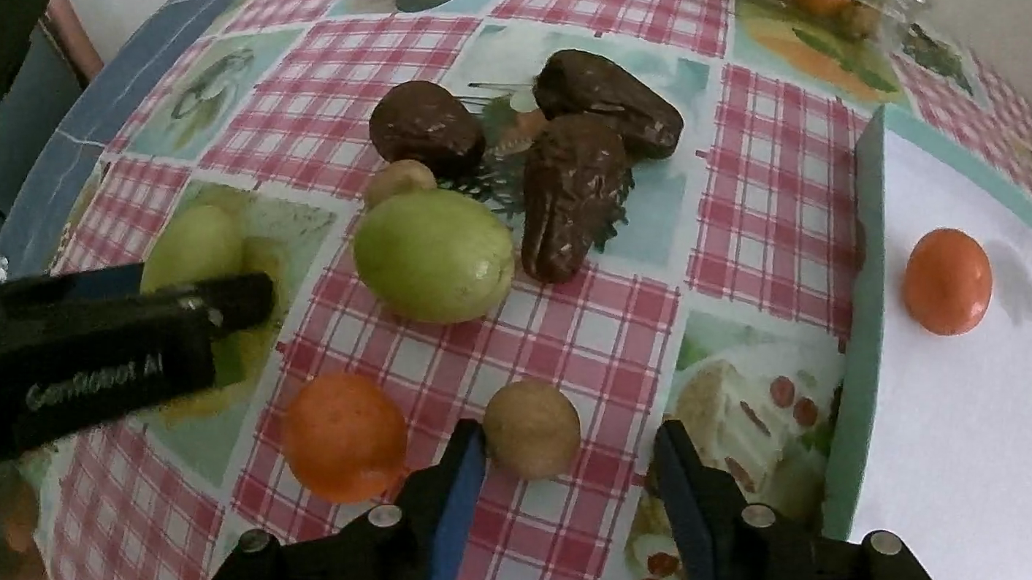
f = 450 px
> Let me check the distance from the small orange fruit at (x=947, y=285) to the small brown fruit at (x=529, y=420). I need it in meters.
0.143 meters
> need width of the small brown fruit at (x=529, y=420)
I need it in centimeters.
2.4 centimeters
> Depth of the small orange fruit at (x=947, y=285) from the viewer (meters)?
0.111 meters
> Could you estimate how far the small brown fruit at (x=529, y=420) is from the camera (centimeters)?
10.7 centimeters
